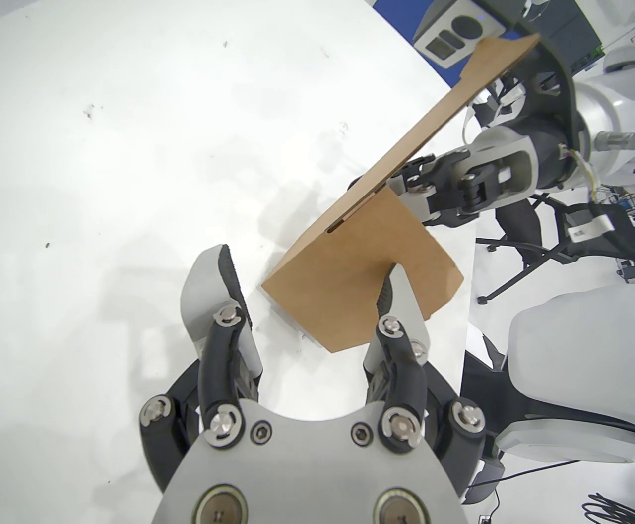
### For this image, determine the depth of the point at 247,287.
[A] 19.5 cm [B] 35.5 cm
A

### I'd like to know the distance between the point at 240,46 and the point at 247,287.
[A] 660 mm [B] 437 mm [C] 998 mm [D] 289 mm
D

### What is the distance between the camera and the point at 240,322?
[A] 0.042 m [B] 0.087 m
B

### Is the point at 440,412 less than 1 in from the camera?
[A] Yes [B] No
B

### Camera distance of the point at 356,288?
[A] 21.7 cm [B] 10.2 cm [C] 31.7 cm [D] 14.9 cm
D

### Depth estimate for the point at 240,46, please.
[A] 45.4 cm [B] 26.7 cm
B

